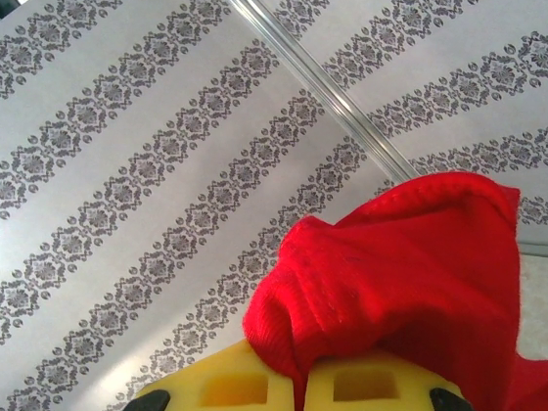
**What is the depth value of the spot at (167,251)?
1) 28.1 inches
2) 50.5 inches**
1

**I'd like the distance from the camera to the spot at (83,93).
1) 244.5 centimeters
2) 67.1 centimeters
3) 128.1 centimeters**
2

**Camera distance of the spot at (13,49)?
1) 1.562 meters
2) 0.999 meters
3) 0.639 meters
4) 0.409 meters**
3

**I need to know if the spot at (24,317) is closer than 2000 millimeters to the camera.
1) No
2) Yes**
2

